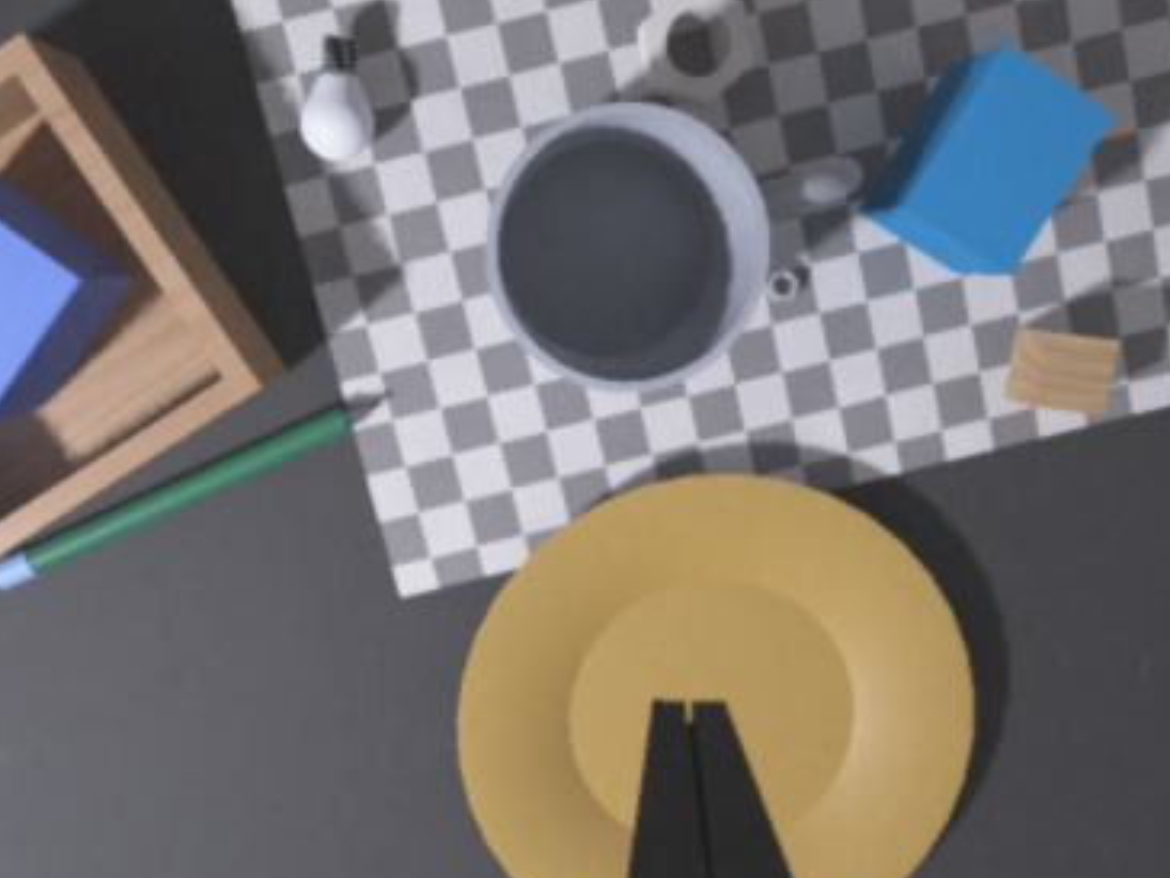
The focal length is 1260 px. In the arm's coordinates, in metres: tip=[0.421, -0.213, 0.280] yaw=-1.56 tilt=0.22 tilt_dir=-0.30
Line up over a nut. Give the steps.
Nut: at (719, 20)
Spot straight below the gripper: (573, 411)
Gap right in the picture ≈ 0.044 m
Gap up in the picture ≈ 0.125 m
Picture right, in the arm's axes = (cos(yaw), sin(yaw)) = (cos(-1.56), sin(-1.56)) = (0.011, -1.000)
Picture up, in the arm's axes = (-sin(yaw), cos(yaw)) = (1.000, 0.011)
Move = gap right × picture right + gap up × picture up = 0.044 × (0.011, -1.000) + 0.125 × (1.000, 0.011) = (0.125, -0.043) m
New position = tip + move = (0.421, -0.213) + (0.125, -0.043) = (0.546, -0.256) m
Distance to move = √(0.125² + (-0.043)²) = 0.132 m
Lined up already (within 0.02 m)? 0.132 ≥ 0.02, so no
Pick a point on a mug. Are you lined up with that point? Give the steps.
Mug: at (636, 245)
Spot straight below the gripper: (573, 411)
Gap right in the picture ≈ 0.021 m
Gap up in the picture ≈ 0.056 m
Picture right, in the arm's axes = (cos(yaw), sin(yaw)) = (cos(-1.56), sin(-1.56)) = (0.011, -1.000)
Picture up, in the arm's axes = (-sin(yaw), cos(yaw)) = (1.000, 0.011)
Move = gap right × picture right + gap up × picture up = 0.021 × (0.011, -1.000) + 0.056 × (1.000, 0.011) = (0.056, -0.020) m
New position = tip + move = (0.421, -0.213) + (0.056, -0.020) = (0.477, -0.233) m
Distance to move = √(0.056² + (-0.020)²) = 0.059 m
Lined up (within 0.02 m)? 0.059 ≥ 0.02, so no
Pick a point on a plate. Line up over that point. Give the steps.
Plate: at (748, 629)
Spot straight below the gripper: (573, 411)
Gap right in the picture ≈ 0.061 m
Gap up in the picture ≈ -0.077 m
Picture right, in the arm's axes = (cos(yaw), sin(yaw)) = (cos(-1.56), sin(-1.56)) = (0.011, -1.000)
Picture up, in the arm's axes = (-sin(yaw), cos(yaw)) = (1.000, 0.011)
Move = gap right × picture right + gap up × picture up = 0.061 × (0.011, -1.000) + (-0.077) × (1.000, 0.011) = (-0.076, -0.062) m
New position = tip + move = (0.421, -0.213) + (-0.076, -0.062) = (0.345, -0.275) m
Distance to move = √((-0.076)² + (-0.062)²) = 0.098 m
Lined up already (within 0.02 m)? 0.098 ≥ 0.02, so no
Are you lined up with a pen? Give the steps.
Pen: at (177, 495)
Spot straight below the gripper: (573, 411)
Gap right in the picture ≈ -0.132 m
Gap up in the picture ≈ -0.027 m
Picture right, in the arm's axes = (cos(yaw), sin(yaw)) = (cos(-1.56), sin(-1.56)) = (0.011, -1.000)
Picture up, in the arm's axes = (-sin(yaw), cos(yaw)) = (1.000, 0.011)
Move = gap right × picture right + gap up × picture up = -0.132 × (0.011, -1.000) + (-0.027) × (1.000, 0.011) = (-0.028, 0.132) m
New position = tip + move = (0.421, -0.213) + (-0.028, 0.132) = (0.393, -0.081) m
Distance to move = √((-0.028)² + 0.132²) = 0.135 m
Lined up (within 0.02 m)? 0.135 ≥ 0.02, so no
